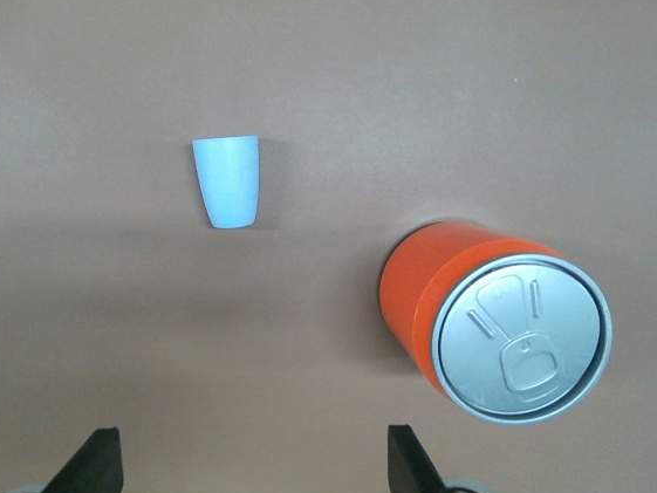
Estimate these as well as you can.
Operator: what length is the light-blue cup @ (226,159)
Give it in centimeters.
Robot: 10.5 cm
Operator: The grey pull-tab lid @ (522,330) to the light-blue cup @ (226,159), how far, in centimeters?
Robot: 34.7 cm
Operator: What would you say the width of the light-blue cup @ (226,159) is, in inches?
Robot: 2.7 in
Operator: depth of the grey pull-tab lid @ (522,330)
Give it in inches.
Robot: 16.1 in
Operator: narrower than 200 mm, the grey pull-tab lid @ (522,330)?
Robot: yes
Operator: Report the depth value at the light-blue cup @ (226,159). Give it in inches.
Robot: 20.0 in
